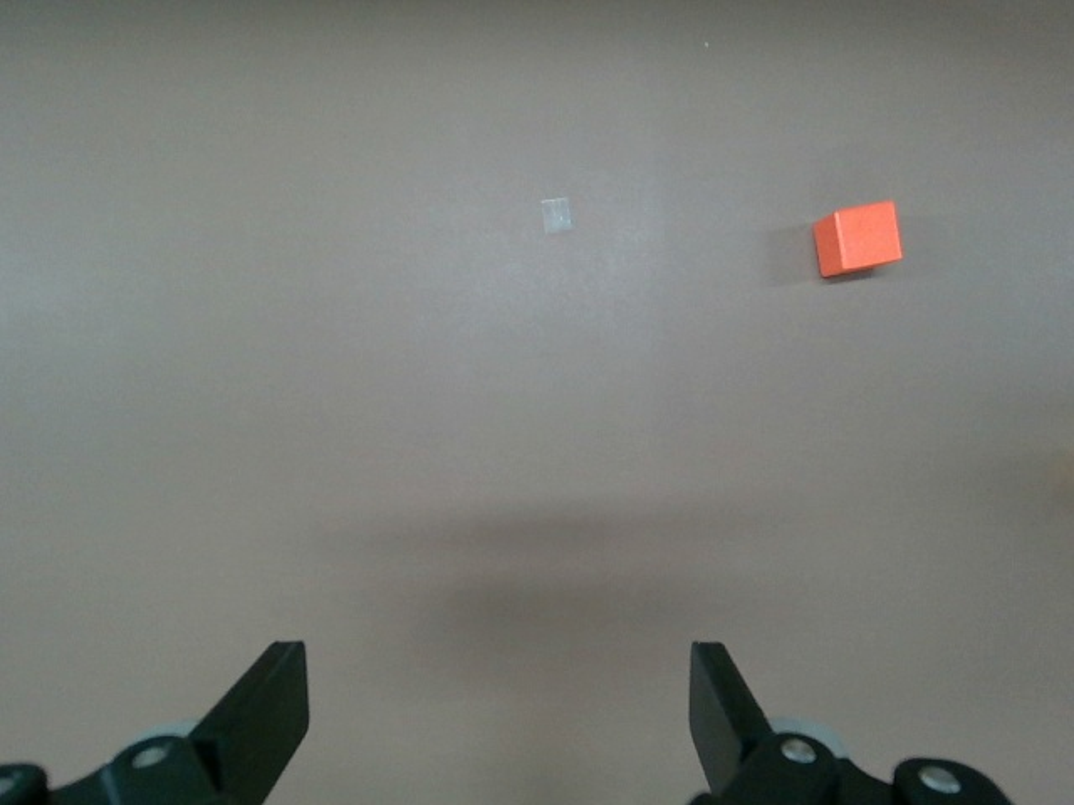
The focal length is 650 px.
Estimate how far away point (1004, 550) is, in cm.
59.0
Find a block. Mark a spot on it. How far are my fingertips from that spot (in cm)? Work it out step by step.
Where the fingertips would meet: pixel (501, 655), depth ≈ 16.4 cm
Block: pixel (856, 238), depth ≈ 53.2 cm
Ahead = object depth − fingertip depth = 53.2 − 16.4 = 36.8 cm
Right of the fingertips ≈ 26.9 cm
Down from the fingertips ≈ -20.3 cm
Straight-line distance = √(ahead² + right² + down²) = √(36.8² + 26.9² + (-20.3)²) = 49.9 cm
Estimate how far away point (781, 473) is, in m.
0.591
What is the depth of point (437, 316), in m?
0.589
